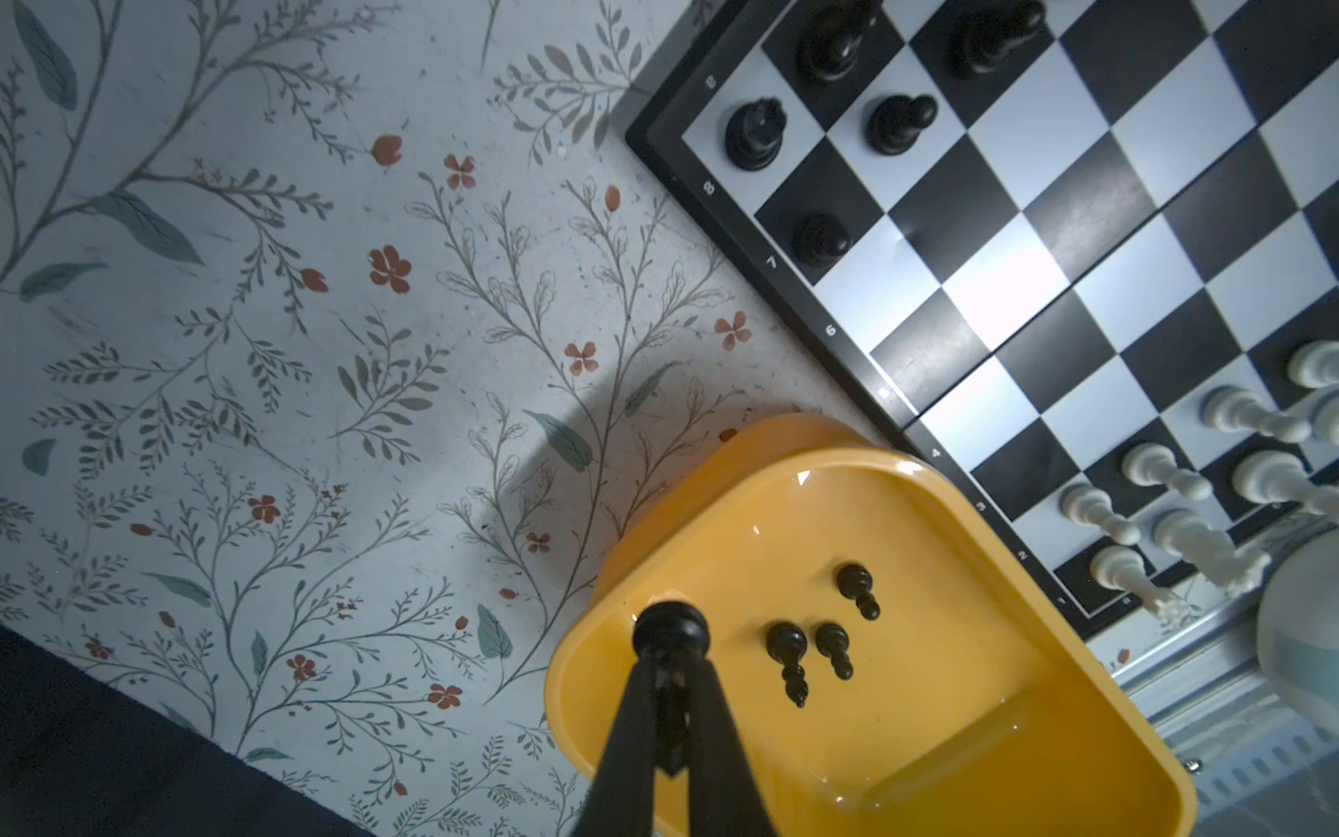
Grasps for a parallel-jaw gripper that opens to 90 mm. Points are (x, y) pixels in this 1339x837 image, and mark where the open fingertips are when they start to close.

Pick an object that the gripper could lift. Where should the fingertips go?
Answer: [[1150, 413], [1157, 518]]

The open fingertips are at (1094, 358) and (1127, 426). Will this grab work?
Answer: No

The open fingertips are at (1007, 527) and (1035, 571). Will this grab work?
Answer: No

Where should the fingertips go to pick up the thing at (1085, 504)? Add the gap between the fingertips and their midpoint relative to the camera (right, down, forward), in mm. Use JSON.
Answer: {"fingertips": [[1040, 511], [1145, 512]], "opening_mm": 41, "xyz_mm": [168, 34, 186]}

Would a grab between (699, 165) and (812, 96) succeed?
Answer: Yes

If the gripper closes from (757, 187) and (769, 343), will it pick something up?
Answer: No

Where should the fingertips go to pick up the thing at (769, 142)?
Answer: [[695, 149], [817, 125]]

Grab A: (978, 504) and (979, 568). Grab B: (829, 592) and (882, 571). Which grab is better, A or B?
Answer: B

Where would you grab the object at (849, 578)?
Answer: [[849, 613], [870, 557]]

